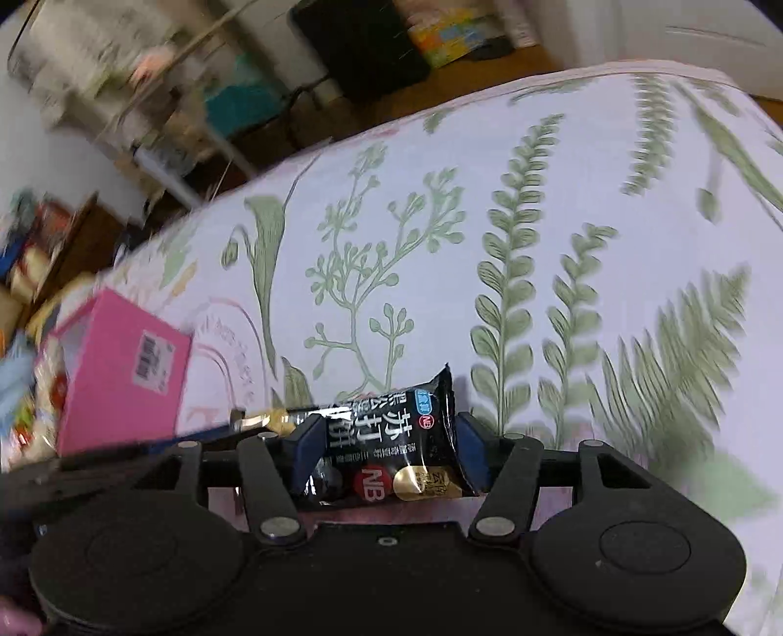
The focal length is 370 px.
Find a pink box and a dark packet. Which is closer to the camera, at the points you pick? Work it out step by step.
Pink box: at (126, 361), depth: about 25.5 cm
Dark packet: at (392, 444), depth: about 13.9 cm
Comparison: 13.9 < 25.5
Answer: dark packet
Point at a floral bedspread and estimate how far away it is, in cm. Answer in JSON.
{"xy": [575, 239], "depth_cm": 18.8}
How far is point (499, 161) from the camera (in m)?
0.241
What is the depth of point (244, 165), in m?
1.203
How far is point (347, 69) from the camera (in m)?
1.133
